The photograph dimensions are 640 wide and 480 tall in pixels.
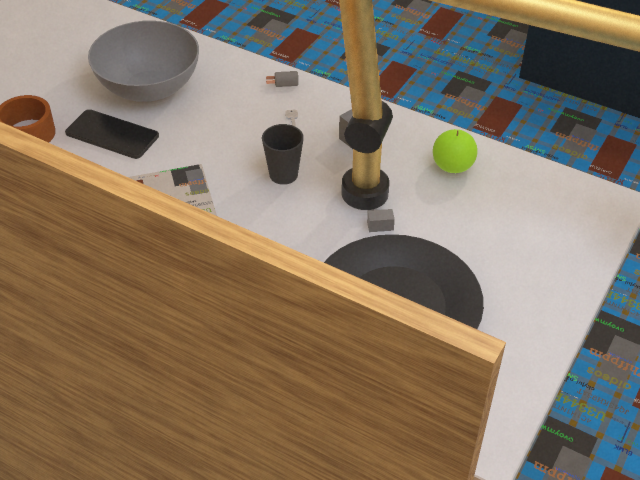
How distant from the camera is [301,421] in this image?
2.642ft

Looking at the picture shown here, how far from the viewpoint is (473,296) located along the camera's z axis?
4.610ft

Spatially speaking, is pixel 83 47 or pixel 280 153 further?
pixel 83 47

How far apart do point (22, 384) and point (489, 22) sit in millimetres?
2389

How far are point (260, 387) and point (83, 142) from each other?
96.5 cm

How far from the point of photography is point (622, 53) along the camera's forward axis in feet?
8.841

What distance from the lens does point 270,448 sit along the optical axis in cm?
86.7

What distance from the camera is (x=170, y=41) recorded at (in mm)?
1787

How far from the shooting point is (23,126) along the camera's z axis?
5.279ft

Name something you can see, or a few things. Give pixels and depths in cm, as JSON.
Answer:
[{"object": "cup", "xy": [283, 152], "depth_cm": 152.4}, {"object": "bowl", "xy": [144, 59], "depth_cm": 179.5}]

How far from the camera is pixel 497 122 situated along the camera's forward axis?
278.7 cm

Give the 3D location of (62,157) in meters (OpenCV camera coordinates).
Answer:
(-0.200, -0.064, 0.758)

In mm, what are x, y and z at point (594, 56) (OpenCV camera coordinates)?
(775, -518, 2746)

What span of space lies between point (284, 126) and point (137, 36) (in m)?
0.403

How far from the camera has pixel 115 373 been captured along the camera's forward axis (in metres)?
0.935

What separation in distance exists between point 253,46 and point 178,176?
5.030ft

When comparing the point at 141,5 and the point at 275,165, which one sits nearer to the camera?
the point at 275,165

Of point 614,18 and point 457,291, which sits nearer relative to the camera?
point 614,18
